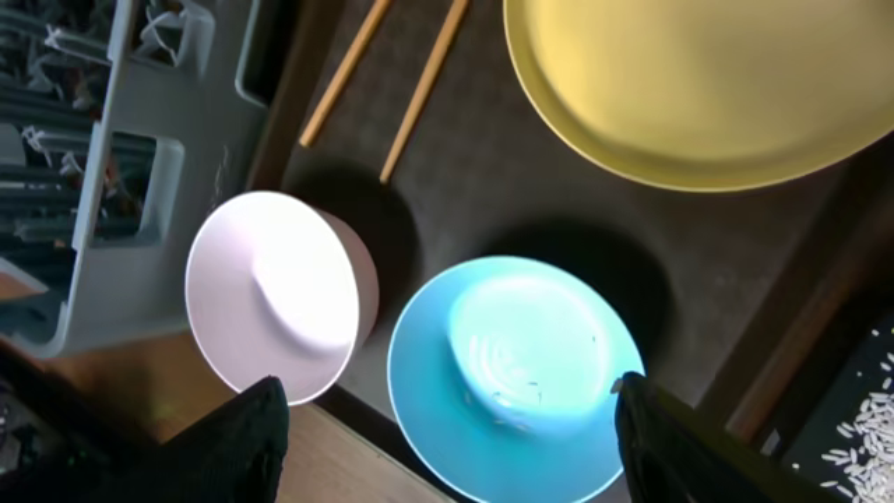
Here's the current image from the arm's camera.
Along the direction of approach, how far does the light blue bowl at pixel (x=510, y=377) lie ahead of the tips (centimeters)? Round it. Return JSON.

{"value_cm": 13}

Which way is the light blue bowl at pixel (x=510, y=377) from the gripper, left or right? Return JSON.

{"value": "right"}

